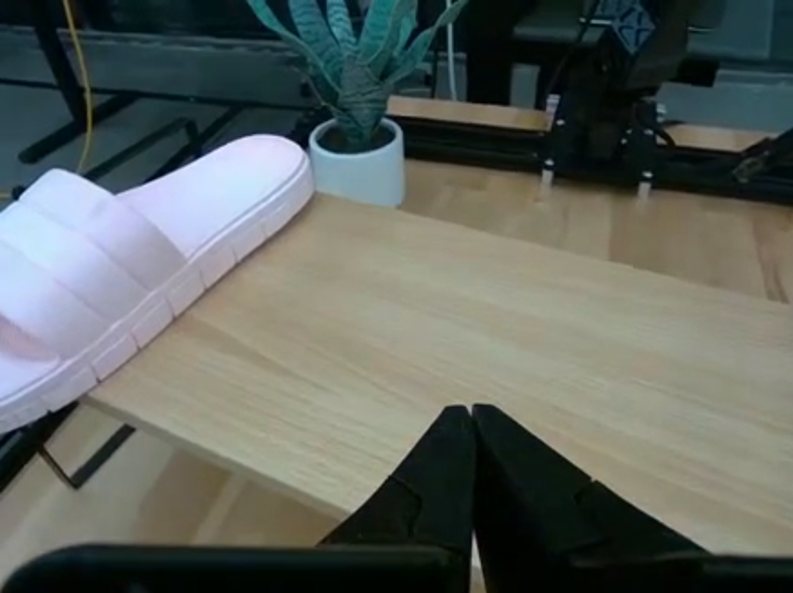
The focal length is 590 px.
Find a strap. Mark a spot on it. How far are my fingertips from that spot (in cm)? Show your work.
Where the fingertips would meet: pixel (460, 434), depth ≈ 11.0 cm
Strap: pixel (11, 283), depth ≈ 25.4 cm
Ahead = object depth − fingertip depth = 25.4 − 11.0 = 14.4 cm
Right of the fingertips ≈ -18.2 cm
Down from the fingertips ≈ -4.0 cm
Straight-line distance = √(ahead² + right² + down²) = √(14.4² + (-18.2)² + (-4.0)²) = 23.5 cm
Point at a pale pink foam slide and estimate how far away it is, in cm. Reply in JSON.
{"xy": [93, 262], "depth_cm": 26.9}
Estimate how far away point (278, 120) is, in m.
3.007
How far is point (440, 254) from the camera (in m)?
0.351
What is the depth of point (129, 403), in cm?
27.2
